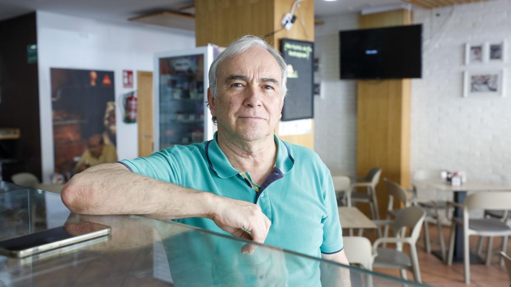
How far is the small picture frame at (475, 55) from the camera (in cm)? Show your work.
Edges: (464, 53), (488, 53)
Actual span ≈ 31.2 cm
Apparent span = 488 - 464 = 24 px
Focal length ≈ 440 px
Depth = focal length · actual span / apparent span = 440 · 31.2 / 24 = 572.0 cm
